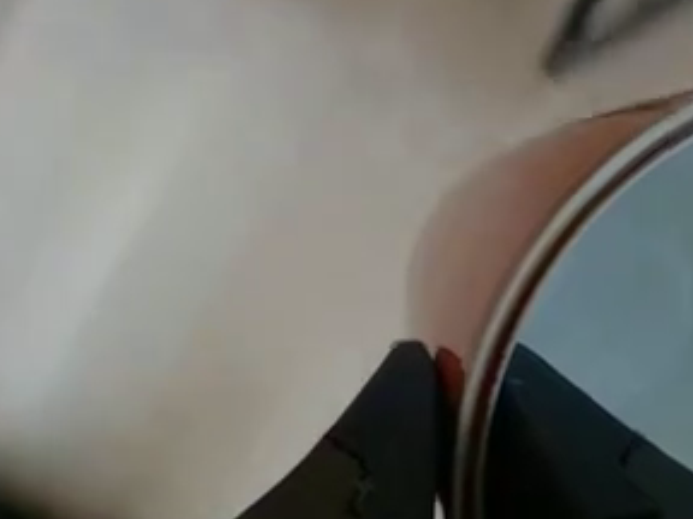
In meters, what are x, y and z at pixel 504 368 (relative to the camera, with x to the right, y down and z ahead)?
(0.018, 0.012, 0.087)

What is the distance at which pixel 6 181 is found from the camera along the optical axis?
0.360 meters

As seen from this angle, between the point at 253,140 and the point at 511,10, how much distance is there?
0.132 m

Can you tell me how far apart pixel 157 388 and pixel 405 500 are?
32.0cm

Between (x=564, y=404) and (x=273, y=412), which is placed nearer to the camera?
(x=564, y=404)

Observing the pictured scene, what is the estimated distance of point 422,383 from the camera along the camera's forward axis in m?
0.090

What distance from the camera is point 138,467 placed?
371mm

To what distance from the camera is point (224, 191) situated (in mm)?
360

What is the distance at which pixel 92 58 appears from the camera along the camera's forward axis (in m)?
0.355

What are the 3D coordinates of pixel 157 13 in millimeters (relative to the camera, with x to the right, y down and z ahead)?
(-85, -112, 353)

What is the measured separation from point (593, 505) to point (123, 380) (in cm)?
33.1

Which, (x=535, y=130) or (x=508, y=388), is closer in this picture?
(x=508, y=388)

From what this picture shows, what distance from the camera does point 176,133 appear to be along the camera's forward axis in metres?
0.358

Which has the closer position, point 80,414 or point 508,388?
point 508,388

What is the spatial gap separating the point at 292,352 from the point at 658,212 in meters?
0.267

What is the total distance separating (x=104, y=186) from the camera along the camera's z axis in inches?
14.16

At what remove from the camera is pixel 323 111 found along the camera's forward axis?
0.357 m

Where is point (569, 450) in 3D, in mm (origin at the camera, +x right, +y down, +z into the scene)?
(21, 18, 72)

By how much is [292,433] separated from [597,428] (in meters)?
0.304

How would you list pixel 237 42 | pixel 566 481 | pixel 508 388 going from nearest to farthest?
pixel 566 481 < pixel 508 388 < pixel 237 42

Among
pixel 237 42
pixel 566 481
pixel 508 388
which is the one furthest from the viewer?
pixel 237 42

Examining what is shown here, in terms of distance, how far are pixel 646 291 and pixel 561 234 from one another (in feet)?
0.144

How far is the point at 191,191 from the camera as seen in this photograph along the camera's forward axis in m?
0.360
